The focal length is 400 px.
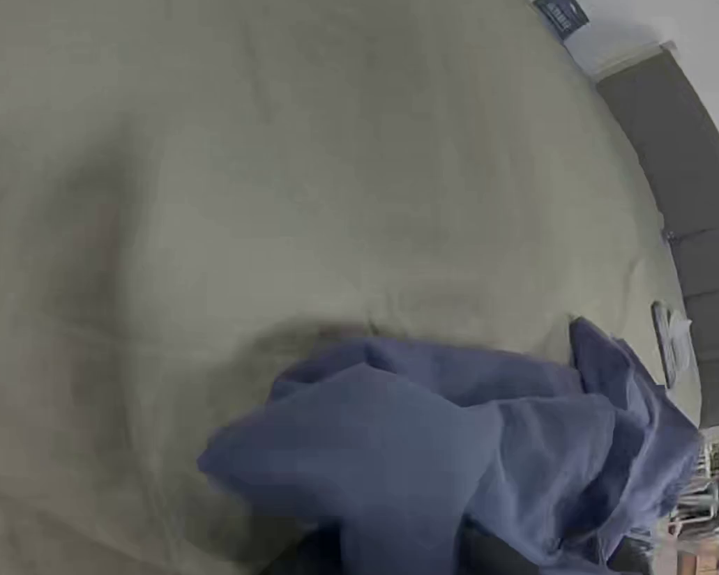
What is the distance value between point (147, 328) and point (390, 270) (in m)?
0.092

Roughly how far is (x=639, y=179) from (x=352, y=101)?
960mm

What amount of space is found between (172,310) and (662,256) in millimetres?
970

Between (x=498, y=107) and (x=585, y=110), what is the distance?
530 mm

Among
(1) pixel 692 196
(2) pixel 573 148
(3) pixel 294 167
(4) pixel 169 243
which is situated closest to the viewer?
(4) pixel 169 243

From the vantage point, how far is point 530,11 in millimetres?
729

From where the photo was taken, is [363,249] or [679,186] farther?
[679,186]

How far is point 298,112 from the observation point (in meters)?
0.146

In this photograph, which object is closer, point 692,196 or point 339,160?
point 339,160

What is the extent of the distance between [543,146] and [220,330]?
0.360m

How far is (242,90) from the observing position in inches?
5.16

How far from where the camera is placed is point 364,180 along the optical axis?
159mm

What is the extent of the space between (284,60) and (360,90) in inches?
1.64

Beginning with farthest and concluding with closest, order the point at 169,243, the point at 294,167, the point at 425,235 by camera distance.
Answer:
1. the point at 425,235
2. the point at 294,167
3. the point at 169,243

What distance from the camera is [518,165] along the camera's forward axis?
28.2cm

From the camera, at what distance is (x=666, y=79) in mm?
858

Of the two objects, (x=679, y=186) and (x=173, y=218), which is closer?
(x=173, y=218)

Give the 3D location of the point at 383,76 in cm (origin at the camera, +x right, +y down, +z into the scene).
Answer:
(1.0, -11.3, 19.3)

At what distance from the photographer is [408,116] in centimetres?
19.5

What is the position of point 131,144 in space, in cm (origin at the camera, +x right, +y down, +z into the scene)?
(-6.7, -4.3, 10.0)

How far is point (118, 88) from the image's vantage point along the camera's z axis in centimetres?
10.0

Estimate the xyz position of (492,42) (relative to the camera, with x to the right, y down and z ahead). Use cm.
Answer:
(13.3, -27.0, 36.3)

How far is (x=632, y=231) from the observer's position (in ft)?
1.911
